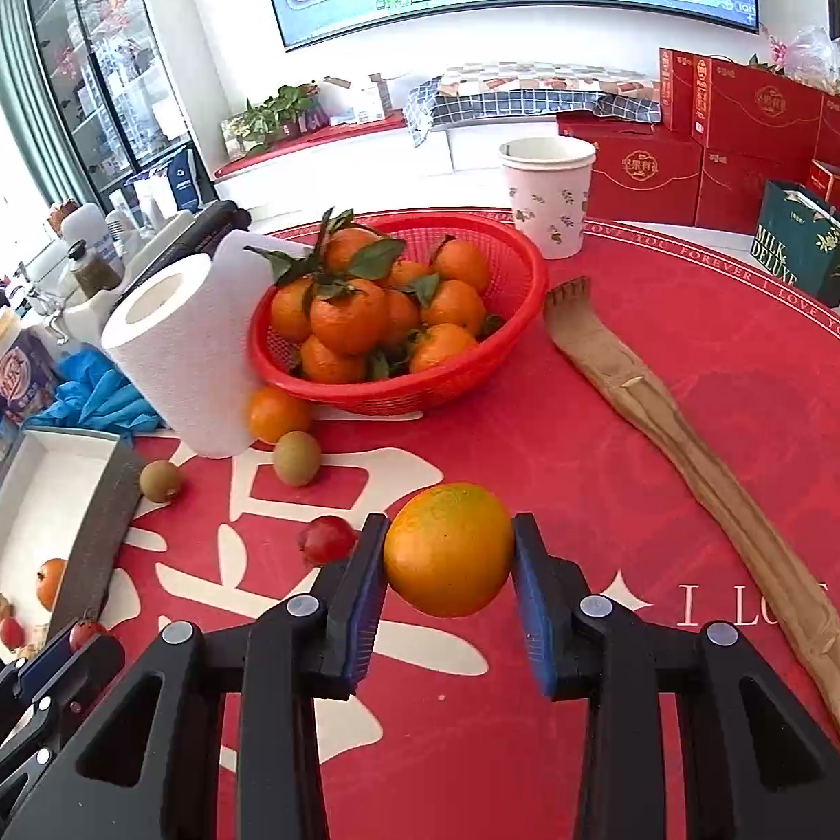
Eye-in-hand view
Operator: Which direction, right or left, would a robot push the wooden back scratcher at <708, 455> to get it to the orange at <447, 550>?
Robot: Left
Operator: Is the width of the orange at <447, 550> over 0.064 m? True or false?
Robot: False
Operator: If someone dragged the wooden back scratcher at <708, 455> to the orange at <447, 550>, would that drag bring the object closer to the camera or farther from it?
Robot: Closer
